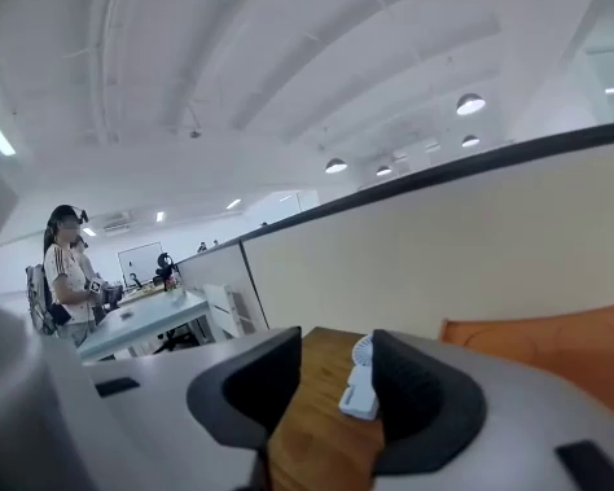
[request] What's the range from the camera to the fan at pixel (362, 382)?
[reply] About 0.227 metres from the camera.
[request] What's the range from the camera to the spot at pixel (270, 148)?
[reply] About 4.284 metres from the camera.
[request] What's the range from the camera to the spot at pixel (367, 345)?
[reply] About 0.287 metres from the camera.
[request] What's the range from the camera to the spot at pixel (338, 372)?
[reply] About 0.298 metres from the camera.
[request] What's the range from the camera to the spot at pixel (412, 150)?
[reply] About 4.523 metres from the camera.
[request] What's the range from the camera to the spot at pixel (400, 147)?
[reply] About 4.496 metres from the camera.
